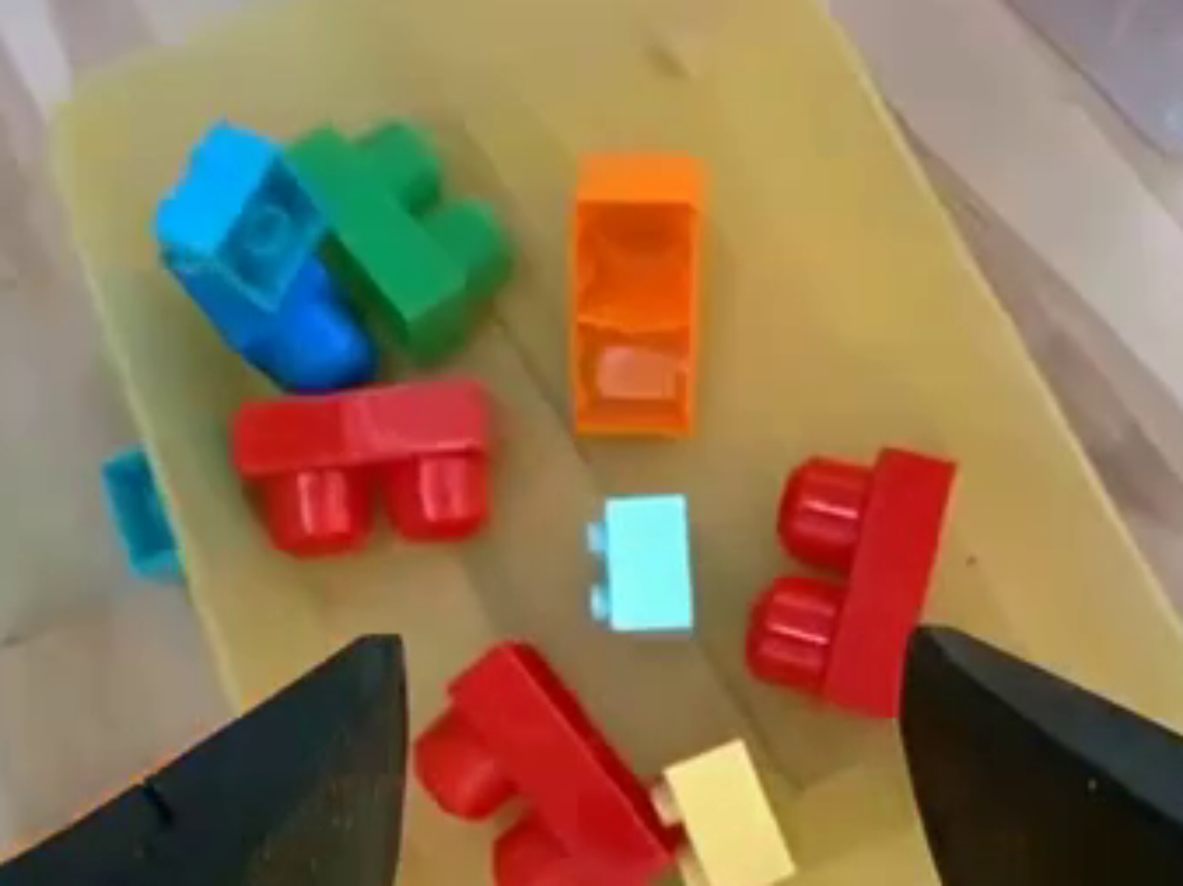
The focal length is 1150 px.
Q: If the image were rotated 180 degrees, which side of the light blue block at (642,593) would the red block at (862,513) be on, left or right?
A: left
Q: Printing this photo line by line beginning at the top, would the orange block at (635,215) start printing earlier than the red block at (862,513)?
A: yes
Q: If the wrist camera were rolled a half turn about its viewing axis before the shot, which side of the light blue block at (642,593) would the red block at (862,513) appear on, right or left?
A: left
